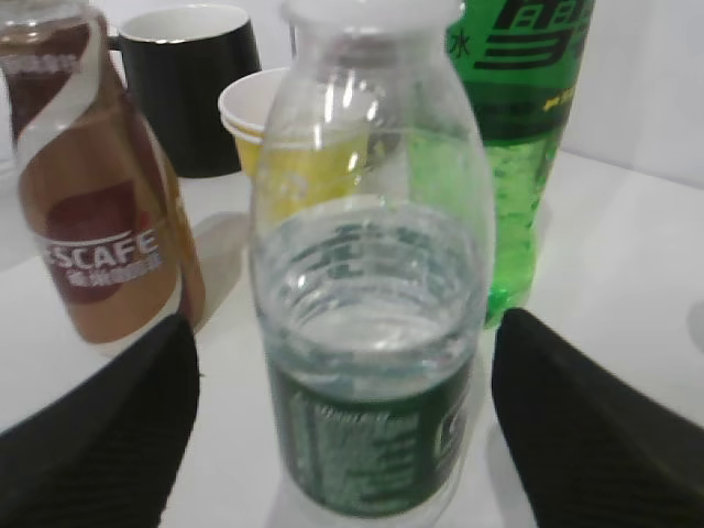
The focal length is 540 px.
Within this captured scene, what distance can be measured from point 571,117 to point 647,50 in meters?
0.06

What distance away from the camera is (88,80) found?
0.18 meters

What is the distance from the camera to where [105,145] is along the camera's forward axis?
18.6cm

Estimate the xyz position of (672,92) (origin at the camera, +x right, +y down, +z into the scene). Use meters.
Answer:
(0.186, -0.088, 0.318)

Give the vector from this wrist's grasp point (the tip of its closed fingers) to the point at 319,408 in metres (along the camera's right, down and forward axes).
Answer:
(-0.007, 0.013, 0.004)

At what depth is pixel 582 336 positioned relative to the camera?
0.24 meters

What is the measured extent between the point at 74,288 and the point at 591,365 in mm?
188

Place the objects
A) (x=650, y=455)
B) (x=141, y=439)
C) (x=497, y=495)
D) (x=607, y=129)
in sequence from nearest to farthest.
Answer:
(x=650, y=455), (x=141, y=439), (x=497, y=495), (x=607, y=129)

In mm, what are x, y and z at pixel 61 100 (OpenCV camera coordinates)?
(-94, -46, 174)

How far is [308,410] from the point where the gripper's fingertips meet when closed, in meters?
0.02

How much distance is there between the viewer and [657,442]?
71 mm

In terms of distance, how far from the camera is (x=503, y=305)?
0.783 ft

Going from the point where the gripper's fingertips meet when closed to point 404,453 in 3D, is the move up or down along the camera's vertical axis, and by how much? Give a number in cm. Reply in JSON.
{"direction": "down", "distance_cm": 2.6}

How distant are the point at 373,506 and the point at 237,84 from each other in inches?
7.60

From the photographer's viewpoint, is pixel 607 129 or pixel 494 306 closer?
pixel 494 306

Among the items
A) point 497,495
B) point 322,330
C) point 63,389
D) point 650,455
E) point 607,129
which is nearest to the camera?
point 650,455

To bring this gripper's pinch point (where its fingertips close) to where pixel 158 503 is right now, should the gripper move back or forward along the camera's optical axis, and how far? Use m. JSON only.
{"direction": "back", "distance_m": 0.021}

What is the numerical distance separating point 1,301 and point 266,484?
0.578 ft

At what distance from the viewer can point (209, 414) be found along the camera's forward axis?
21.0 cm

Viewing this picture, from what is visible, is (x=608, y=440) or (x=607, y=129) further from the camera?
(x=607, y=129)

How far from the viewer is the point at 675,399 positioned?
21.0 cm

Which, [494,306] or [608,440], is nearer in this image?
[608,440]

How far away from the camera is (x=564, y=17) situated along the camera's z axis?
16.2cm

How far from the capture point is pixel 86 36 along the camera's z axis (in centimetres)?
17.3

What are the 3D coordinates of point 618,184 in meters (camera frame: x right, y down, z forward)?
(0.163, -0.037, 0.336)

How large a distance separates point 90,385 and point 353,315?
1.96 inches

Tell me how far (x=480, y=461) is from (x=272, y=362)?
10.2 cm
